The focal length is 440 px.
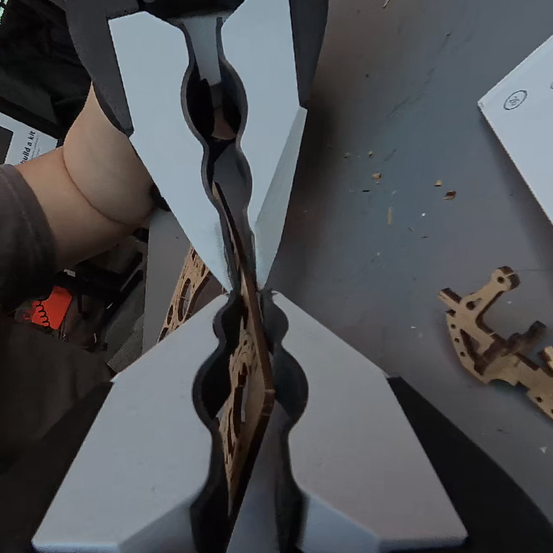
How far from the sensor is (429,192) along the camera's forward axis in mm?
163

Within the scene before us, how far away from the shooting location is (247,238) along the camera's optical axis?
0.511ft

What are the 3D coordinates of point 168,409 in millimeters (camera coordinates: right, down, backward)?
(-22, 27, -84)

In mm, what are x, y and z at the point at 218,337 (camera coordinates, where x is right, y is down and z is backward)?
(-15, 16, -108)

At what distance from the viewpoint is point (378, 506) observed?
65 millimetres

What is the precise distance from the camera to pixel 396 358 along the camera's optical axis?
0.15 meters

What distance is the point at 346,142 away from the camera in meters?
0.21

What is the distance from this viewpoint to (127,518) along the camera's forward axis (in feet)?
0.20

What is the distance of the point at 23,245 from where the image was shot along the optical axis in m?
0.39

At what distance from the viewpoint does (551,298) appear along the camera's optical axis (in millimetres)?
117

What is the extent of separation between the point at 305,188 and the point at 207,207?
88mm

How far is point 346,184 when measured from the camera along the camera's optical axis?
203mm

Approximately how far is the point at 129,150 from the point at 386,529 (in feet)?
1.18

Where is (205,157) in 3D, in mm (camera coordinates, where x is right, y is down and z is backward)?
(-25, -39, -154)
